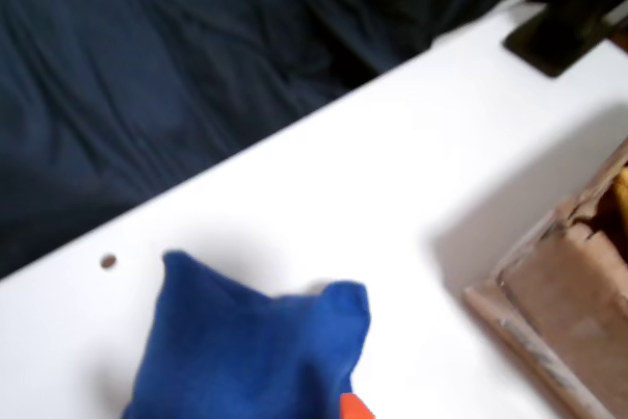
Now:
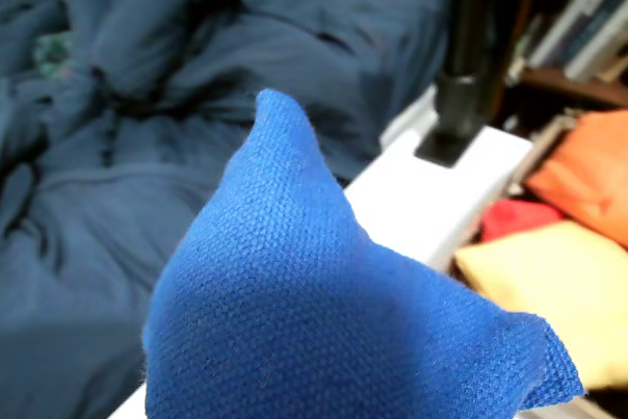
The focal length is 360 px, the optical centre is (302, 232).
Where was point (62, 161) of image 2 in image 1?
out of view
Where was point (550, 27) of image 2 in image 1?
out of view
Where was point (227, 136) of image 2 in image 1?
out of view
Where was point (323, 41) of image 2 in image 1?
out of view
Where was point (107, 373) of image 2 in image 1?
[2, 233]
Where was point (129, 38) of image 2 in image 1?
out of view
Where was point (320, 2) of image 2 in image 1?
out of view
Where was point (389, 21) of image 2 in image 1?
out of view
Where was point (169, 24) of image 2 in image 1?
out of view
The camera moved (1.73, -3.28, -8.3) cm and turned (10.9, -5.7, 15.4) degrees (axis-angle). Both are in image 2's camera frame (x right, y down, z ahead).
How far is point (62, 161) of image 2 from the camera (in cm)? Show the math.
In image 1: out of view, so can't triangulate
Depth ~ 42.1 cm
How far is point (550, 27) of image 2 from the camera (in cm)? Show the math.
In image 1: out of view, so can't triangulate
Depth ~ 51.2 cm
